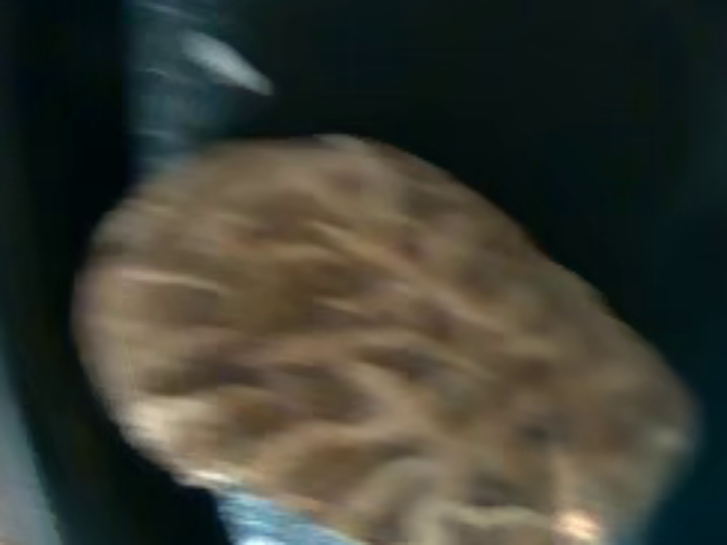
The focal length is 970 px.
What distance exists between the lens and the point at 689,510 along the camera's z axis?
0.122 metres

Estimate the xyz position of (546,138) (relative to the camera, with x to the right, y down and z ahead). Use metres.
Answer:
(0.021, -0.016, 0.114)

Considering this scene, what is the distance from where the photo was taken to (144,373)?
9.8cm

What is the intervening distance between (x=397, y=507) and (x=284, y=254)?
0.027m

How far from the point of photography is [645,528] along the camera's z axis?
0.123m

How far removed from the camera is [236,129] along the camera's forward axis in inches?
4.55

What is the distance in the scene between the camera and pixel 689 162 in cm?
11.3

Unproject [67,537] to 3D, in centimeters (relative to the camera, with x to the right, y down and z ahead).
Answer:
(-3.0, 2.8, 10.9)

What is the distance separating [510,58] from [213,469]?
0.055 meters

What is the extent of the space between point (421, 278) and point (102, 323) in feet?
0.100

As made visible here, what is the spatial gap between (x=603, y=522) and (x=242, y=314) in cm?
4.2

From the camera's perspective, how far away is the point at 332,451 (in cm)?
9.6

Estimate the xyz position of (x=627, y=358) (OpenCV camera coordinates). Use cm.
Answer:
(2.7, 0.9, 9.8)

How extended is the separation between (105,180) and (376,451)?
0.141 feet

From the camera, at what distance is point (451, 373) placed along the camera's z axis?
0.094m

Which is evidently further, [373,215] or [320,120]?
[320,120]

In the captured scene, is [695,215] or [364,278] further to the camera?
[695,215]

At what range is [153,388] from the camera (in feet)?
0.321

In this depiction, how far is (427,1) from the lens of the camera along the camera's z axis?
11.1 centimetres

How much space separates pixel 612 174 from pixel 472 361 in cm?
3.5
